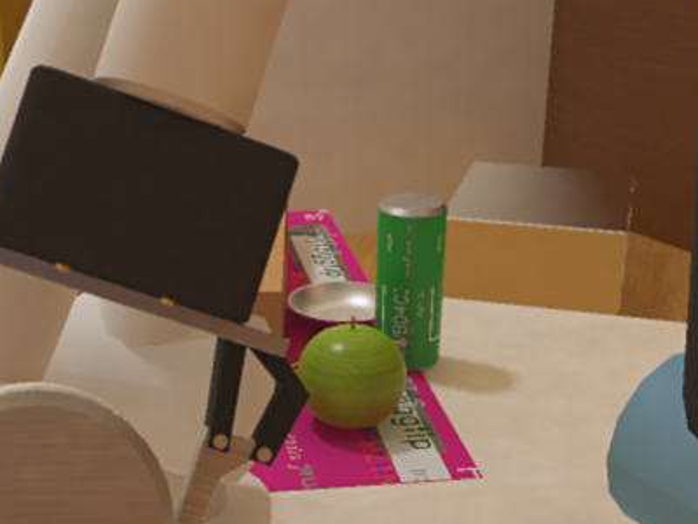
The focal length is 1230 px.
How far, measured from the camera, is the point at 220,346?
0.39 meters

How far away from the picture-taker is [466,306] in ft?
3.65

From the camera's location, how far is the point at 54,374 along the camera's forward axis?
25.69 inches

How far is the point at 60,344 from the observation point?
0.66 metres

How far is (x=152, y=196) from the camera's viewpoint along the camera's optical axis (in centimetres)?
37.3

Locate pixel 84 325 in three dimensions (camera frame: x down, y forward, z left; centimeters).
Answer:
(3.5, 66.1, 14.4)

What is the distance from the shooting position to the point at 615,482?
61.9cm

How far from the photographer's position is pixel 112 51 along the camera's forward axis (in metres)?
0.38

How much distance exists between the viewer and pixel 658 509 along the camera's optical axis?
0.60 m

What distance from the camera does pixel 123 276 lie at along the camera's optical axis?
0.37m
